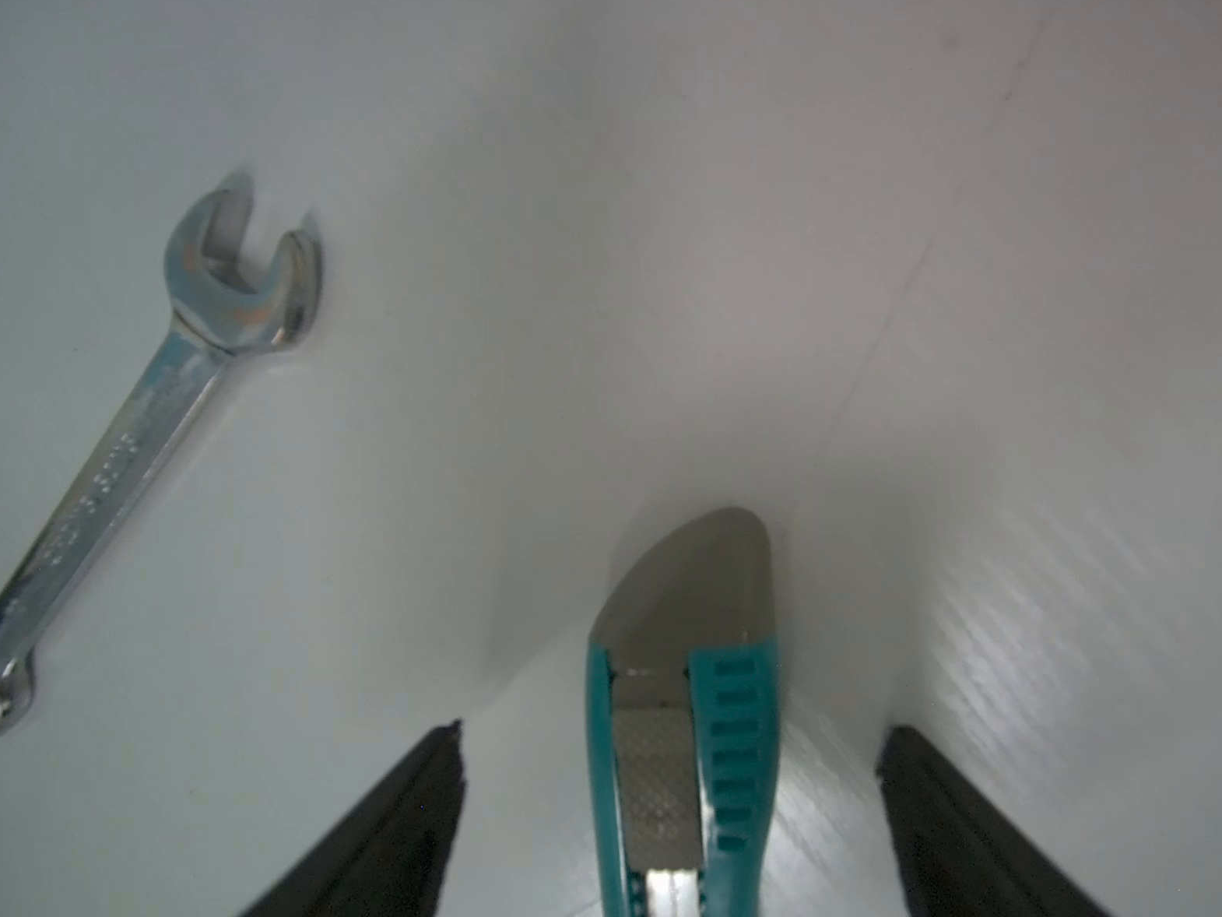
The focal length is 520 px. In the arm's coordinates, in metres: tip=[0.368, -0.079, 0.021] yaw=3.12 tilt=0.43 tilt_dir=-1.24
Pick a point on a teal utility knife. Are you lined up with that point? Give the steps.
Teal utility knife: at (735, 724)
Spot straight below the gripper: (673, 754)
Gap right in the image: about 0.011 m
Gap up in the image: about 0.009 m
Image right, in the arm's axes = (cos(yaw), sin(yaw)) = (cos(3.12), sin(3.12)) = (-1.000, 0.022)
Image up, in the arm's axes = (-sin(yaw), cos(yaw)) = (-0.022, -1.000)
Move = gap right * image right + gap up * image up = 0.011 * (-1.000, 0.022) + 0.009 * (-0.022, -1.000) = (-0.011, -0.009) m
New position = tip + move = (0.368, -0.079) + (-0.011, -0.009) = (0.357, -0.088) m
Distance to move = sqrt((-0.011)^2 + (-0.009)^2) = 0.014 m
Lined up (within 0.02 m)? 0.014 < 0.02, so yes
